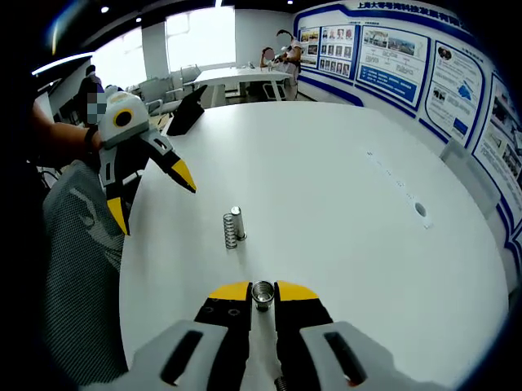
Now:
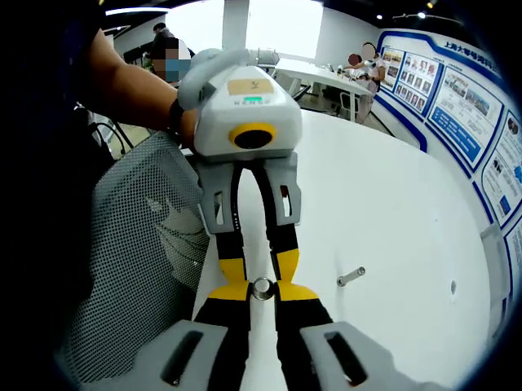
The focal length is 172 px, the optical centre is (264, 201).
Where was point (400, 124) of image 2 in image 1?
[332, 94]
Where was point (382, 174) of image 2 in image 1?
[289, 132]
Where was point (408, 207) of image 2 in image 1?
[324, 150]
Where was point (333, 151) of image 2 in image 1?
[233, 131]
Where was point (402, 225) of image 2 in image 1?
[317, 166]
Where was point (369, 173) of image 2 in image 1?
[271, 136]
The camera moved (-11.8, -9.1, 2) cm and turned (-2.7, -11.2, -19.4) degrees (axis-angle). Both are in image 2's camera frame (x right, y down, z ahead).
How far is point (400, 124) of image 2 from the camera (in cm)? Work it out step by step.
In image 1: (332, 94)
Lens distortion: too large to triangulate
Depth ≈ 210.5 cm
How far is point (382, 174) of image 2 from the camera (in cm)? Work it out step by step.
In image 1: (289, 132)
Lens distortion: too large to triangulate
Depth ≈ 40.3 cm
